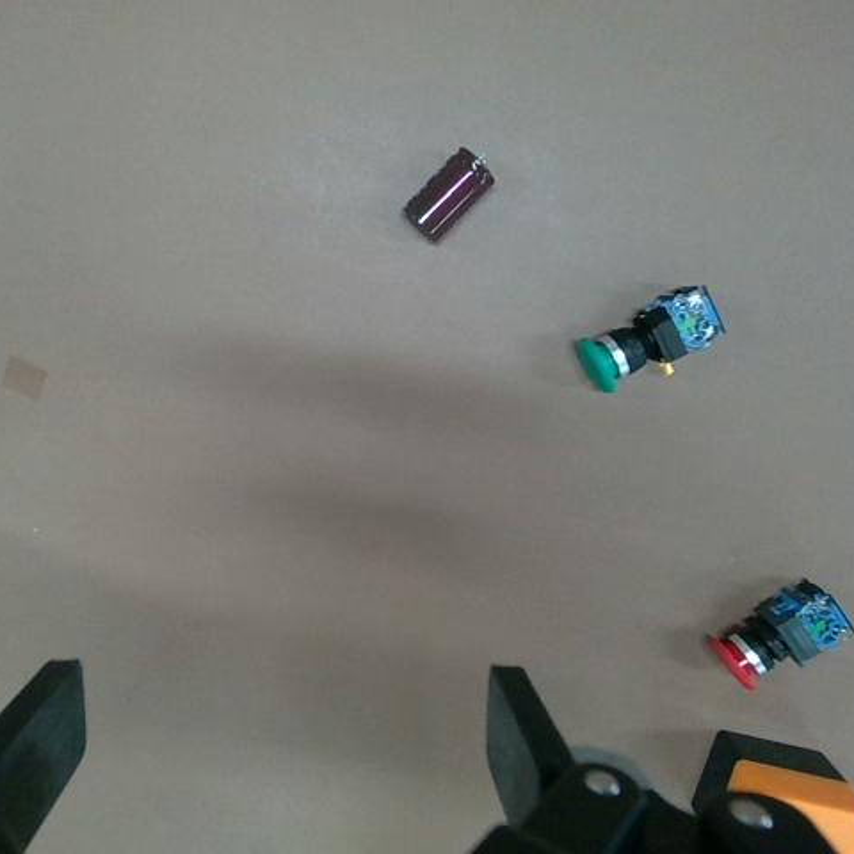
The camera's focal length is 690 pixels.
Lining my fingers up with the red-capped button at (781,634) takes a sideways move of 0.304 metres to the right.
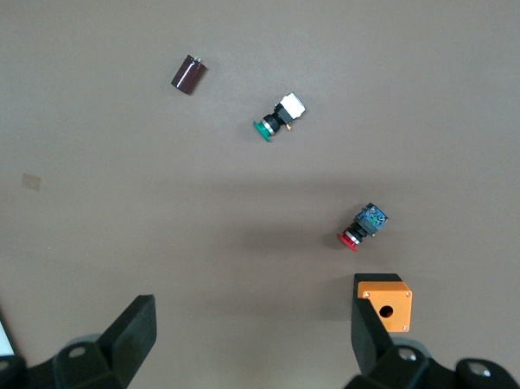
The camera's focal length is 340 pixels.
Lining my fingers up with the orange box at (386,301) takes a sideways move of 0.181 metres to the right.
